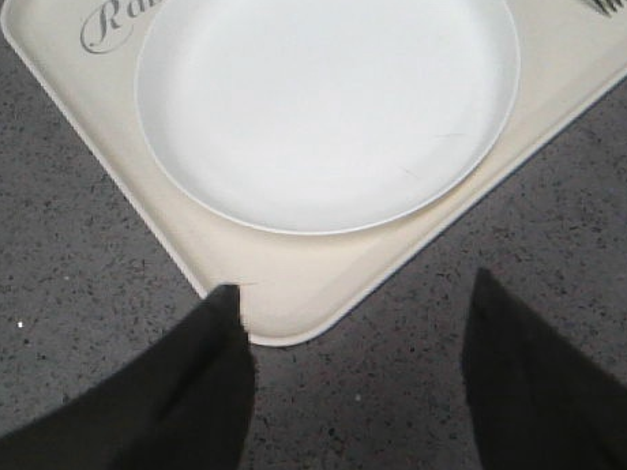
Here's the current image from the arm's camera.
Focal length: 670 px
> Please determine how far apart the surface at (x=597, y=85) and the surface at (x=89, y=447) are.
30.0 cm
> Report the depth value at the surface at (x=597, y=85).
31.0 cm
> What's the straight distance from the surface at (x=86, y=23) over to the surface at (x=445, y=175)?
21.9 cm
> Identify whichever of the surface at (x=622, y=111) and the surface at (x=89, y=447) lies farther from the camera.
the surface at (x=622, y=111)
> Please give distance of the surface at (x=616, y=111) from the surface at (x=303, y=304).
17.2 cm
